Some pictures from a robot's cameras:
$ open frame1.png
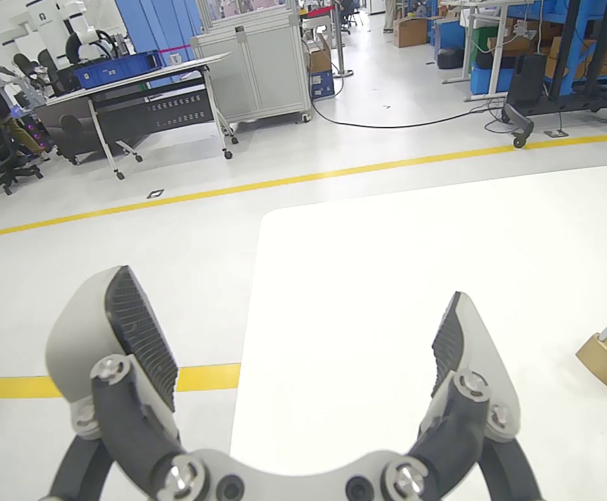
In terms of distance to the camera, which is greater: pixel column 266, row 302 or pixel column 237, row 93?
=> That's pixel column 237, row 93.
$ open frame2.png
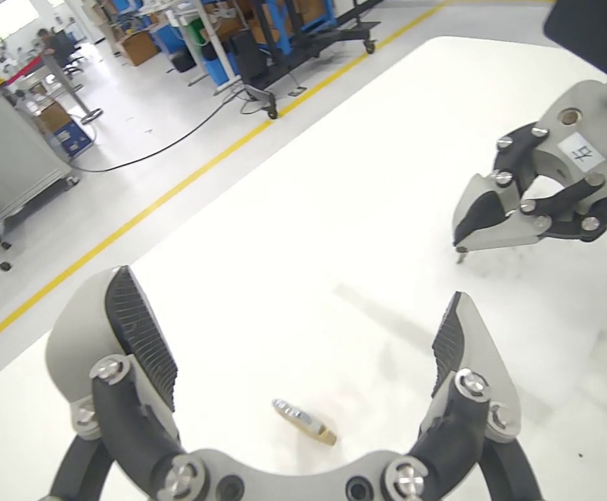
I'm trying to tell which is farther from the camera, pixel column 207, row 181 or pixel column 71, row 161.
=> Pixel column 71, row 161 is the more distant one.
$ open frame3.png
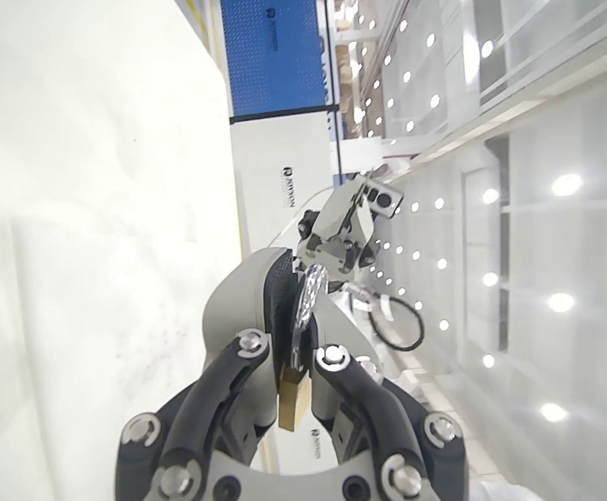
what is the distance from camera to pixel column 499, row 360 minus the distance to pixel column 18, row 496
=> Pixel column 499, row 360 is 4.86m farther back.
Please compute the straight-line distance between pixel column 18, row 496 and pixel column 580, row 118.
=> Somewhere around 5.42m.
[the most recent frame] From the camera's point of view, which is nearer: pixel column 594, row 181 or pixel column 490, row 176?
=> Pixel column 594, row 181, I think.
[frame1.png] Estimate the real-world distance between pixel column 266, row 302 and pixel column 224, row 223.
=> About 1.67m apart.
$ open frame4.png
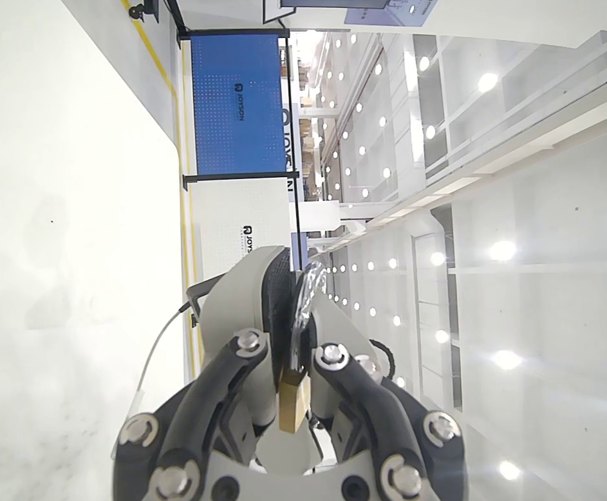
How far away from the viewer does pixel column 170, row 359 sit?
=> About 0.57m from the camera.
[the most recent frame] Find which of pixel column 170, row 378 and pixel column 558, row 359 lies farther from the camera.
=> I think pixel column 558, row 359.
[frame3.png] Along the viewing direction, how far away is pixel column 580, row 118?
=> 3.78m or so.
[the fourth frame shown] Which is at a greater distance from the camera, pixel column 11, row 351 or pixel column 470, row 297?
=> Pixel column 470, row 297.
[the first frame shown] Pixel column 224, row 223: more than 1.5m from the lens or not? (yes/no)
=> Yes
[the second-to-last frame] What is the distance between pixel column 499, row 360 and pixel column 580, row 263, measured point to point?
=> ~2.06m
